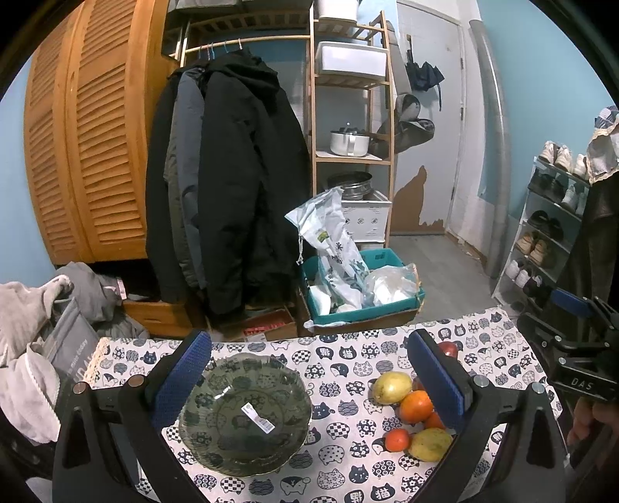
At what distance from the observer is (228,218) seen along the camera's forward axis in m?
0.544

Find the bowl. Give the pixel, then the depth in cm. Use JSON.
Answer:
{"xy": [246, 414], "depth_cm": 36.4}

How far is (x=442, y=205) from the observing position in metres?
1.725

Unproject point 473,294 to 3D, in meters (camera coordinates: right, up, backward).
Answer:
(1.011, -0.203, -1.186)

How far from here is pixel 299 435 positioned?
0.319 metres

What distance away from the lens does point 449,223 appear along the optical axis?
1.786 metres

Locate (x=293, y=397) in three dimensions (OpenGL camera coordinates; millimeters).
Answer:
(-26, -251, -386)

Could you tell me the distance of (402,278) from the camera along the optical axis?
66.9cm

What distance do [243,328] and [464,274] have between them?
1414 mm

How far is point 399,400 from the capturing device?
351 millimetres

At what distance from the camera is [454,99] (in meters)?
1.235

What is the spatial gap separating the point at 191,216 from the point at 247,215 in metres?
0.148

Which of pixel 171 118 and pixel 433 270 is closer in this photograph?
pixel 171 118

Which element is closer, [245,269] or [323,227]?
[323,227]

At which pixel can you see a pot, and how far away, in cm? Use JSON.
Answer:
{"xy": [348, 143], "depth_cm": 75.6}

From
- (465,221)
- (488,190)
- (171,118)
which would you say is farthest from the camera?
(465,221)

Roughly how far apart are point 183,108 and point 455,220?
2.014m

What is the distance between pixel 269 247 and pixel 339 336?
34.1cm

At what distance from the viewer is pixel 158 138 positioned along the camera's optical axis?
49.0 centimetres

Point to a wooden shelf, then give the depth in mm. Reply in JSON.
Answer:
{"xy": [350, 116], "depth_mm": 927}
